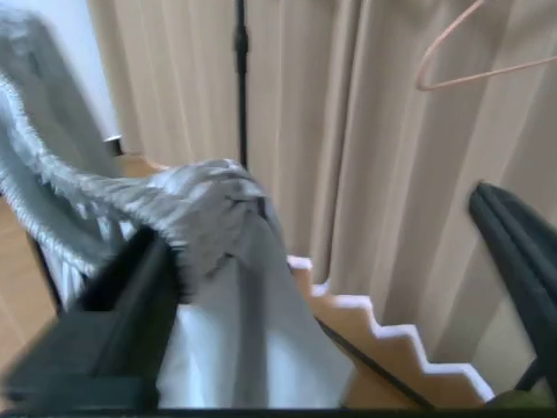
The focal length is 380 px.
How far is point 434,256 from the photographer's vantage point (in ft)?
3.189

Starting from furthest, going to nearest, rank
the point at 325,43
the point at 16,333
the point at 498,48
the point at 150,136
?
the point at 150,136, the point at 16,333, the point at 325,43, the point at 498,48

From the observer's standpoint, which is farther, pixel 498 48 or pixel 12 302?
pixel 12 302

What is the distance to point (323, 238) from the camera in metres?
1.205

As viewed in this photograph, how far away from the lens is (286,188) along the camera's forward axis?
3.757 feet

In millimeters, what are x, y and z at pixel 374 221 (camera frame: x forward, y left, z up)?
(1045, -271, -34)

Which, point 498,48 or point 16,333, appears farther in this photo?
point 16,333

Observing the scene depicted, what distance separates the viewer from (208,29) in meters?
1.046

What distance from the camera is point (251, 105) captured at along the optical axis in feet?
3.582

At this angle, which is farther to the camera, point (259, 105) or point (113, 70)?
point (113, 70)

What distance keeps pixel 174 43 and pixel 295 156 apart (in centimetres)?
50.2

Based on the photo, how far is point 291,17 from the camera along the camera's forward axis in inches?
31.78

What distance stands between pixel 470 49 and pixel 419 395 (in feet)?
2.753

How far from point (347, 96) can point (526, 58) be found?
389mm

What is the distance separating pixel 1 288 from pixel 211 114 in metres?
0.897

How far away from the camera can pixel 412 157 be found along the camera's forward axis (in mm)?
858

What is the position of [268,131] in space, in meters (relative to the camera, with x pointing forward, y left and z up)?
(1.130, 0.027, 0.230)

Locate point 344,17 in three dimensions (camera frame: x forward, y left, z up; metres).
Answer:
(0.802, -0.142, 0.413)

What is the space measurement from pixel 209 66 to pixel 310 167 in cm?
42.2

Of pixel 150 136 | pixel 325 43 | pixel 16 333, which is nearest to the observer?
pixel 325 43

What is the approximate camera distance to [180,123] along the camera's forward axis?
4.597ft

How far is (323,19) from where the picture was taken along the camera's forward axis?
813 mm

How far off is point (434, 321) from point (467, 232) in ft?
1.099
